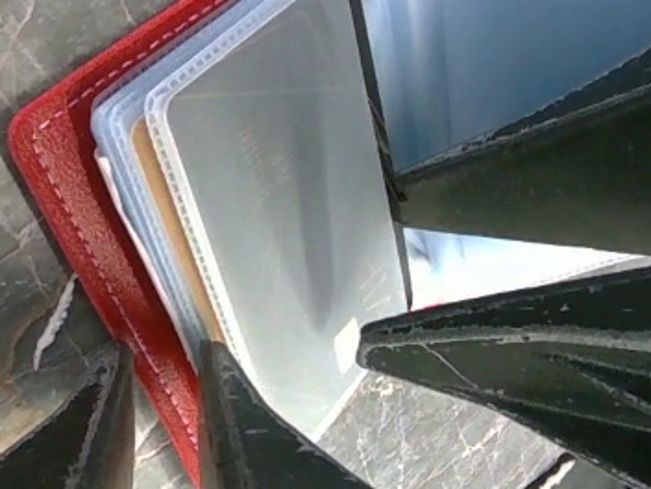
Query: Who is nearer to the camera, pixel (470, 62) or pixel (143, 382)?
Result: Pixel (143, 382) is closer.
Query: Could you estimate how far pixel (387, 0) is from the camera, in cm? Roughly is fine.
Result: It's 16 cm away.
Query: Pixel (339, 50) or pixel (457, 219): which one is farther away from the camera?
Result: It would be pixel (457, 219).
Query: Pixel (387, 0) and pixel (577, 206): distance, in cm? Roughly is fine.
Result: Somewhere around 5 cm.
Query: how far is pixel (457, 219) from pixel (143, 382) in real life
In cm, please. Roughly is fine.
Result: It's about 7 cm.
Query: Depth of pixel (577, 206) from the viewer, in cm? Roughly is fine.
Result: Pixel (577, 206) sits about 17 cm away.
Query: what depth is pixel (294, 265) at
In cm, please. Roughly is fine.
Result: Pixel (294, 265) sits about 16 cm away.
